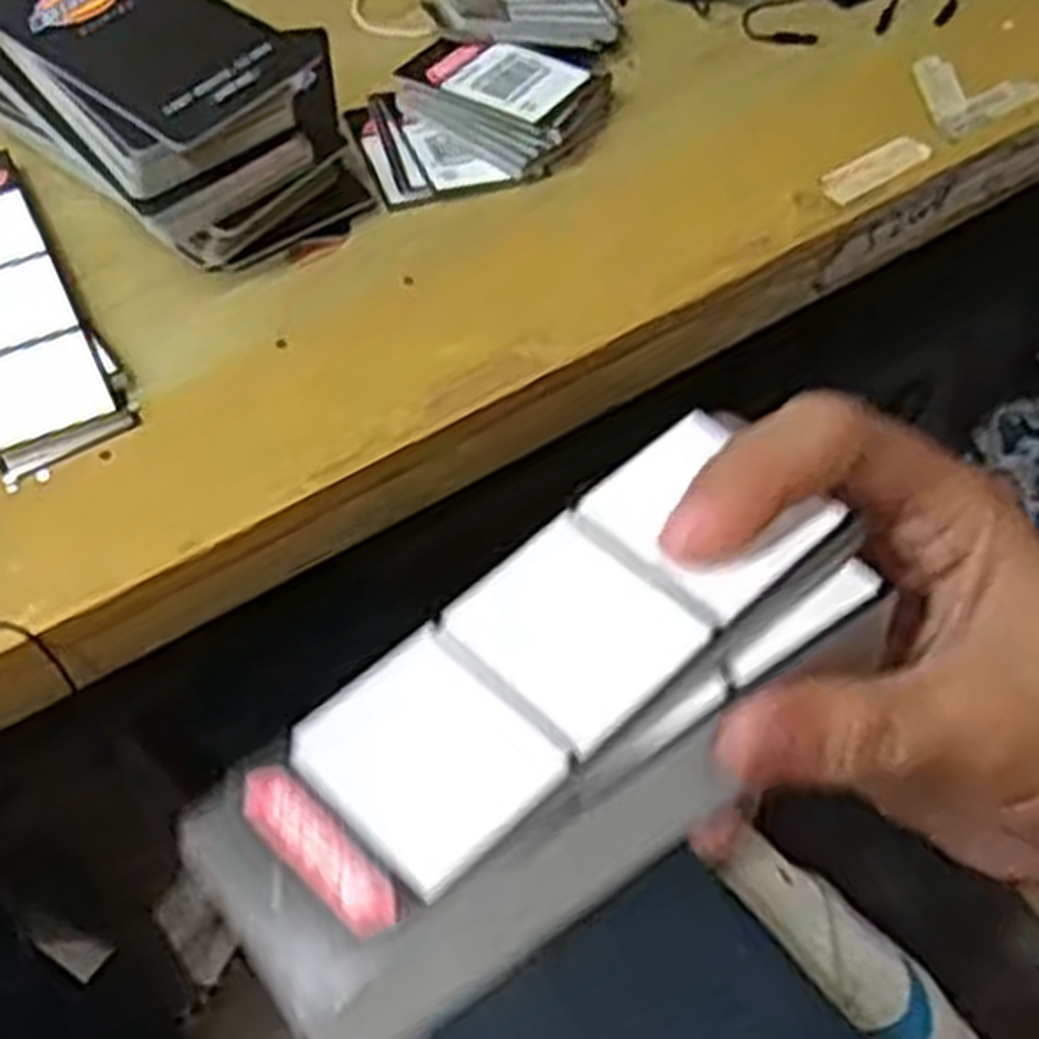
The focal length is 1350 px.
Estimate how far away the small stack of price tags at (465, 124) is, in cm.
40.6
